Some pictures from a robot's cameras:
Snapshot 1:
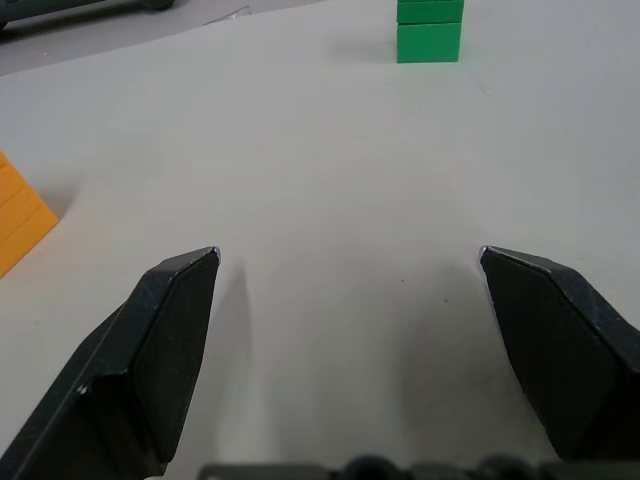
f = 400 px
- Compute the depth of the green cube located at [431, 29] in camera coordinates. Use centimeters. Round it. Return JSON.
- {"answer_cm": 19}
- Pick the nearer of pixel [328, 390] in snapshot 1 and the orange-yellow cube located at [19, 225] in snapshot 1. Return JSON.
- {"answer": "pixel [328, 390] in snapshot 1"}
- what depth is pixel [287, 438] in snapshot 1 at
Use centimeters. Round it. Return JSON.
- {"answer_cm": 9}
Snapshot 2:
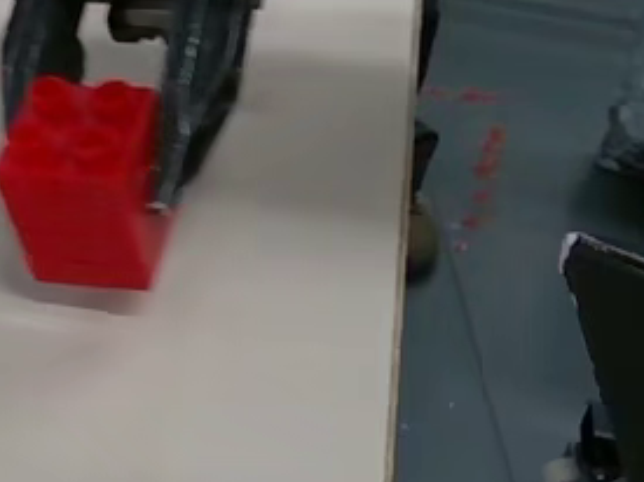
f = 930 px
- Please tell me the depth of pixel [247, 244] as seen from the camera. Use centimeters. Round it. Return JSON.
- {"answer_cm": 25}
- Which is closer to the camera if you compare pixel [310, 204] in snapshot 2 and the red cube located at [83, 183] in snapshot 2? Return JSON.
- {"answer": "red cube located at [83, 183] in snapshot 2"}
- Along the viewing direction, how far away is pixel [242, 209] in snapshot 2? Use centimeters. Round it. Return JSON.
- {"answer_cm": 26}
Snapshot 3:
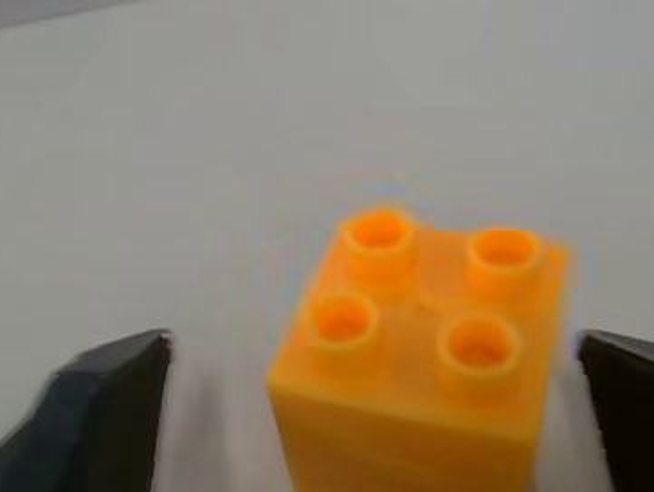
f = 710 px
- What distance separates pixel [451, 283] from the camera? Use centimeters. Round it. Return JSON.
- {"answer_cm": 9}
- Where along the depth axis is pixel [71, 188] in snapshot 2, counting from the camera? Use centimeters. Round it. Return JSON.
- {"answer_cm": 19}
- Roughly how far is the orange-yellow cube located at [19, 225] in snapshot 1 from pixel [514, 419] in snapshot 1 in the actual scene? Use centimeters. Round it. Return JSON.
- {"answer_cm": 17}
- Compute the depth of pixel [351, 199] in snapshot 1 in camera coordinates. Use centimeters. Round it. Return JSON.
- {"answer_cm": 14}
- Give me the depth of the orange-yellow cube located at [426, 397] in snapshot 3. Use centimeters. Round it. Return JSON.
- {"answer_cm": 8}
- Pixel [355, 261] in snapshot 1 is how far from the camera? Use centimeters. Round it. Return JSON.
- {"answer_cm": 12}
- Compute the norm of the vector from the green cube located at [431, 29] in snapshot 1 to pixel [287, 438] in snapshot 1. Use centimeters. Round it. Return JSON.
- {"answer_cm": 19}
